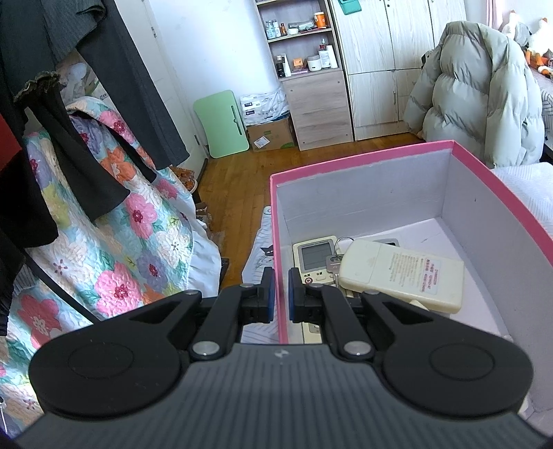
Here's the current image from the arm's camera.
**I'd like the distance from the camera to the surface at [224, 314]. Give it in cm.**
7.5 centimetres

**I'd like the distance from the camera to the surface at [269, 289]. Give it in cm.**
10.2 centimetres

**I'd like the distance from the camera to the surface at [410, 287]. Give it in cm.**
19.0 centimetres

